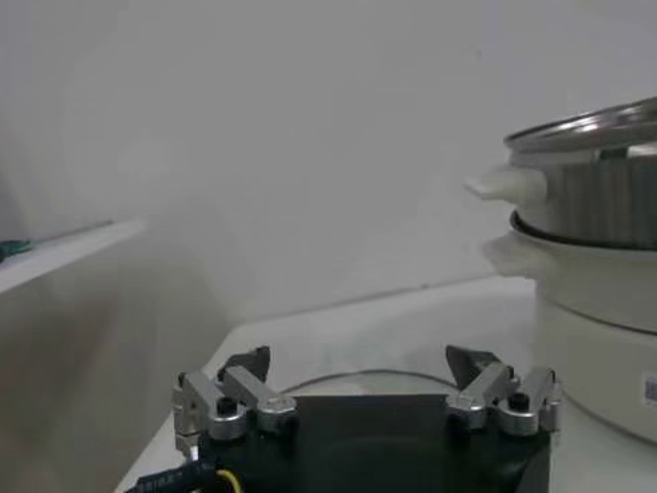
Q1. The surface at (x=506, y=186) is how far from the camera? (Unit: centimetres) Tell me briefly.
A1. The distance from the camera to the surface at (x=506, y=186) is 30.7 centimetres.

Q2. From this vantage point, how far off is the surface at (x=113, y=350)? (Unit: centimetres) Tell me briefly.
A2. The surface at (x=113, y=350) has a depth from the camera of 77.0 centimetres.

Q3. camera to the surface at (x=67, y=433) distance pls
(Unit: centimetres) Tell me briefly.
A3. Along the camera's viewing axis, the surface at (x=67, y=433) is 82.1 centimetres out.

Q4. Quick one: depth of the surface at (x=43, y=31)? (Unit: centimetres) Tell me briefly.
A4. The estimated depth of the surface at (x=43, y=31) from the camera is 66.0 centimetres.

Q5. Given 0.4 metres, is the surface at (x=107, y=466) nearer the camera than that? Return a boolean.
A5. False

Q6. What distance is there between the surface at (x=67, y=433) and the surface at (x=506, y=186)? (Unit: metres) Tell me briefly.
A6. The real-world distance between the surface at (x=67, y=433) and the surface at (x=506, y=186) is approximately 0.892 metres.

